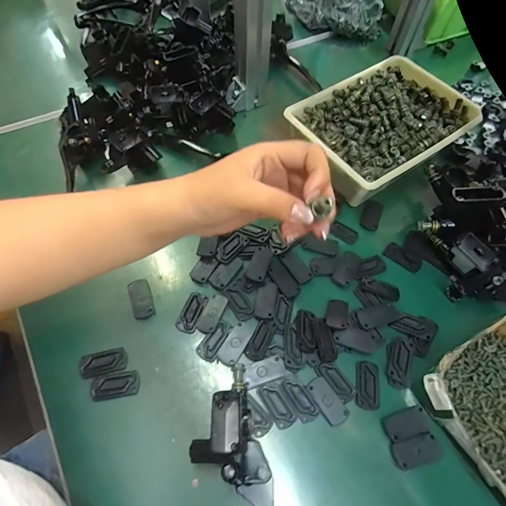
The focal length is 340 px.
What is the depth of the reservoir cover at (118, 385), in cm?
35.9
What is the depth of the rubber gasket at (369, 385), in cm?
37.0
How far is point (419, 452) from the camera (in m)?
0.338
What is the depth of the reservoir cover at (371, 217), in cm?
48.7
